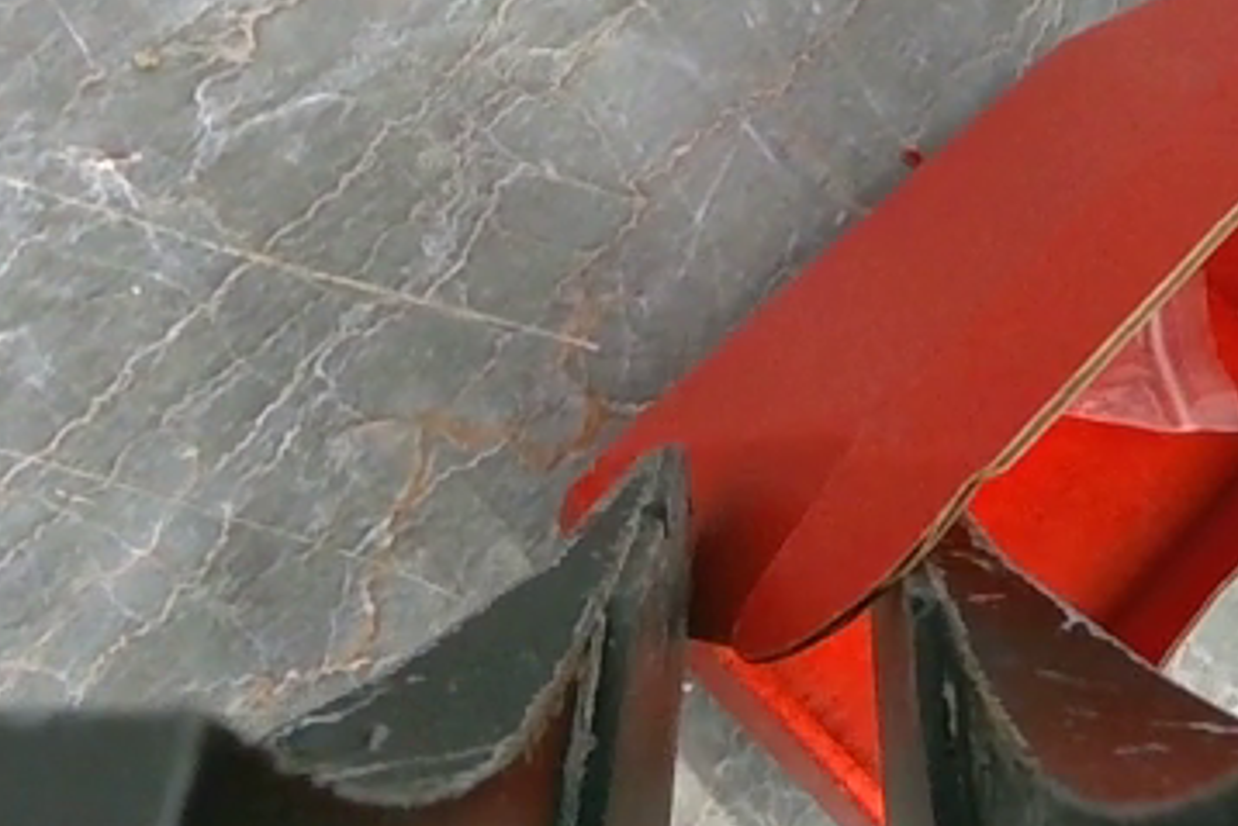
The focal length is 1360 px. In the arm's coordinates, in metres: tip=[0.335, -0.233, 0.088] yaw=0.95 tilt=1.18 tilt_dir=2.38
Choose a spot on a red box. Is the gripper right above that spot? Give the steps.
Red box: at (1132, 520)
Spot straight below the gripper: (774, 484)
Gap right in the image ≈ 0.089 m
Gap up in the image ≈ 0.008 m, after correcting for the viewing angle (in raw pixels, the point is below the landing spot)
Image right, in the arm's axes = (cos(yaw), sin(yaw)) = (cos(0.95), sin(0.95)) = (0.582, 0.813)
Image up, in the arm's axes = (-sin(yaw), cos(yaw)) = (-0.813, 0.582)
Move = gap right · image right + gap up · image up = 0.089 · (0.582, 0.813) + 0.008 · (-0.813, 0.582) = (0.045, 0.077) m
New position = tip + move = (0.335, -0.233) + (0.045, 0.077) = (0.380, -0.156) m
Length of the move = √(0.045² + 0.077²) = 0.089 m
Lined up (within 0.02 m)? 0.089 ≥ 0.02, so no
